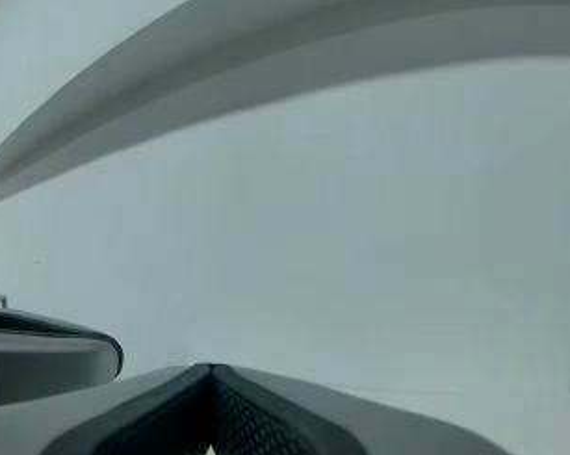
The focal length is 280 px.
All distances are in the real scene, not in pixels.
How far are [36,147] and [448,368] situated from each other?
58.17 inches

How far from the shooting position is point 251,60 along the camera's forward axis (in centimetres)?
53.0

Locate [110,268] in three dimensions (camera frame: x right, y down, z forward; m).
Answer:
(-0.518, 0.126, 0.727)

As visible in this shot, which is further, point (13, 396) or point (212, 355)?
point (212, 355)

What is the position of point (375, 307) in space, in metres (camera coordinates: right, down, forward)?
(0.164, 0.140, 0.494)

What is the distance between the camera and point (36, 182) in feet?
2.846

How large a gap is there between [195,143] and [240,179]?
0.468 ft

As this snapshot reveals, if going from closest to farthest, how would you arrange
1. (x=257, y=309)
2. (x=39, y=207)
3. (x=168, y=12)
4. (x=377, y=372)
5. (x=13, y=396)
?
(x=13, y=396), (x=168, y=12), (x=377, y=372), (x=257, y=309), (x=39, y=207)

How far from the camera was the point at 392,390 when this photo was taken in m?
0.489

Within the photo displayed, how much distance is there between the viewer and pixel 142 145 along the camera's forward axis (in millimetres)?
643

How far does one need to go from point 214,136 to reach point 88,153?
48.8cm

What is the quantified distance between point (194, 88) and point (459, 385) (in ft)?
2.648

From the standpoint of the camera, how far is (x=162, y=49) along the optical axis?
1.660 ft

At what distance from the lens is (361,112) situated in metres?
0.475

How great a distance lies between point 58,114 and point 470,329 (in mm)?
1152

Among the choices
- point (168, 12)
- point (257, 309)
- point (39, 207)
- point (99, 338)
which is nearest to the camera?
point (99, 338)

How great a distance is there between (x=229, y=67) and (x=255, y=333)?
575 millimetres

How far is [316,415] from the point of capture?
6.8 centimetres

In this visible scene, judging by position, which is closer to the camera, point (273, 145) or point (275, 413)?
point (275, 413)

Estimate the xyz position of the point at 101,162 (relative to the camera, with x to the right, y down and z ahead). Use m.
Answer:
(-0.540, -0.199, 0.705)

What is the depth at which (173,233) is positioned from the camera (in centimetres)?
63.0

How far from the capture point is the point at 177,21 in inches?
16.94
